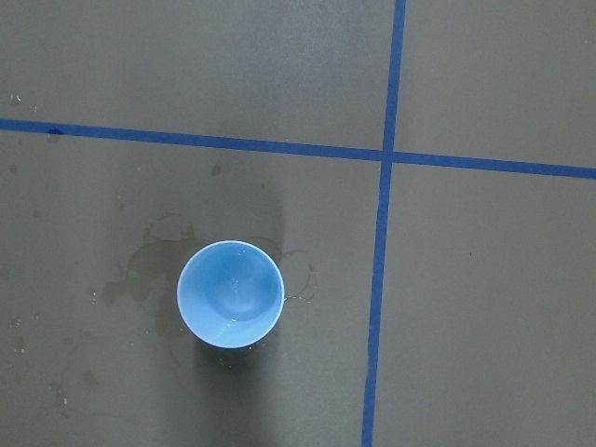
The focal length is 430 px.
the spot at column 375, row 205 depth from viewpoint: 39.6 cm.
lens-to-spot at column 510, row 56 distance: 39.9 cm.
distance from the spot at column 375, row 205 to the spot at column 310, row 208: 6.0 cm.
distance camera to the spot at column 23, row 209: 39.2 cm.
